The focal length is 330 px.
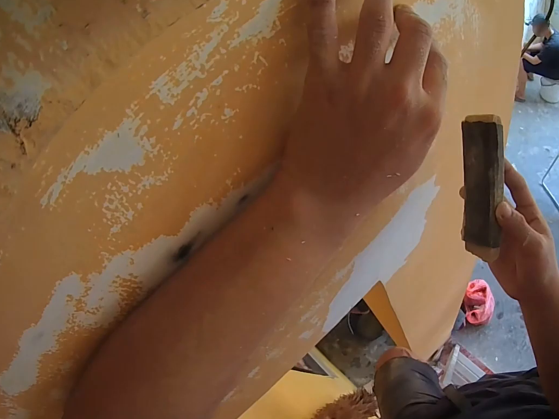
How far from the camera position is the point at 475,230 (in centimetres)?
26.8

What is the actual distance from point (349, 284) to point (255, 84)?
0.888ft

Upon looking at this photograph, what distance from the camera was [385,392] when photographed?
640 mm

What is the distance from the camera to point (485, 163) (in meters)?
0.25

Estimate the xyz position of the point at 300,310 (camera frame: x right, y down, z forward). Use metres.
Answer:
(0.019, 0.103, 0.330)

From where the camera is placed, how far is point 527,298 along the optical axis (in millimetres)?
266

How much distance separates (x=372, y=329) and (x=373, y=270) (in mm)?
2292

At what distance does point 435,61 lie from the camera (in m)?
0.16

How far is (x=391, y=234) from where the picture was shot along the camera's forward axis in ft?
1.20

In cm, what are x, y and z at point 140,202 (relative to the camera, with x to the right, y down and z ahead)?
(-7.1, -0.4, 16.0)

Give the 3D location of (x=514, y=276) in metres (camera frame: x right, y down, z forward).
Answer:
(0.235, 0.066, 0.270)

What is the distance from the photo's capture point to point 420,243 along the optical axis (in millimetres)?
443

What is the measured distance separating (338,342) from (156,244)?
2627 mm

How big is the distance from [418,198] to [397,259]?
10.4cm

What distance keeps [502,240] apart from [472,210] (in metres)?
0.04

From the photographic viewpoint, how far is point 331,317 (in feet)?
1.27

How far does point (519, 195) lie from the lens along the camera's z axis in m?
0.26
